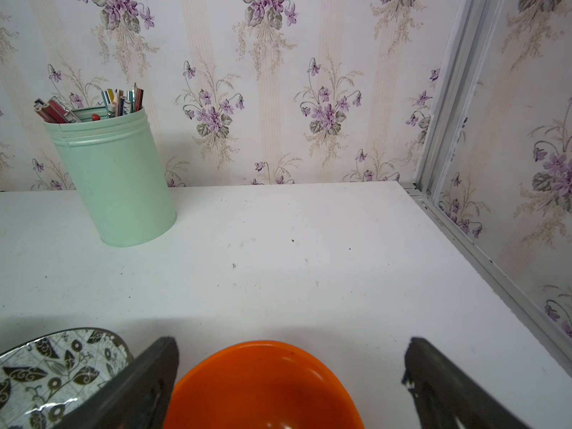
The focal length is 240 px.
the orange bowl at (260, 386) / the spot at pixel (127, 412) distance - 104 millimetres
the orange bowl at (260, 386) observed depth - 157 millimetres
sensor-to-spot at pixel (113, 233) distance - 327 millimetres
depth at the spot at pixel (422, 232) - 354 millimetres
